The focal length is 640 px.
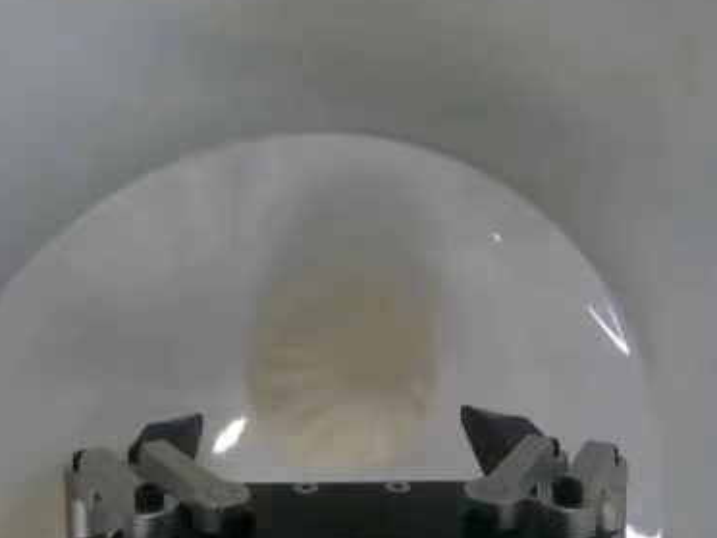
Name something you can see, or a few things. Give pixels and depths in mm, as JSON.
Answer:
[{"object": "steamed baozi", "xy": [340, 363], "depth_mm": 270}, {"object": "plate", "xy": [72, 336], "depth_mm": 226}]

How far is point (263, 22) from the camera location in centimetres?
26.5

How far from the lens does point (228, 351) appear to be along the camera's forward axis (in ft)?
0.834

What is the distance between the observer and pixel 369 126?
28.1 centimetres

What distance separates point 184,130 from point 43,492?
150 mm

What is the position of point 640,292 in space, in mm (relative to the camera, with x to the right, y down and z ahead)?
(141, 12, 329)

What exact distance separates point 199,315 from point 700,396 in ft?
0.862

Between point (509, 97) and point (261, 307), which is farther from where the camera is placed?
point (509, 97)

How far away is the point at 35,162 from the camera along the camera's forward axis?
235mm

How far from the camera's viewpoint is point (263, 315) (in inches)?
10.17

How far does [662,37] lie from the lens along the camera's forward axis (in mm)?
334

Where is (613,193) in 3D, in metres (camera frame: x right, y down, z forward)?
(0.125, -0.037, 0.324)

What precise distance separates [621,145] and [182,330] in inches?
9.09

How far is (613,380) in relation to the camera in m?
0.299

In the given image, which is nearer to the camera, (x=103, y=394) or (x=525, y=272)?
(x=103, y=394)

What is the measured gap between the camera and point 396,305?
27.8cm

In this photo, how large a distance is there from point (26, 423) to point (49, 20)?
0.153 meters

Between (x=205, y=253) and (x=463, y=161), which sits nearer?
(x=205, y=253)
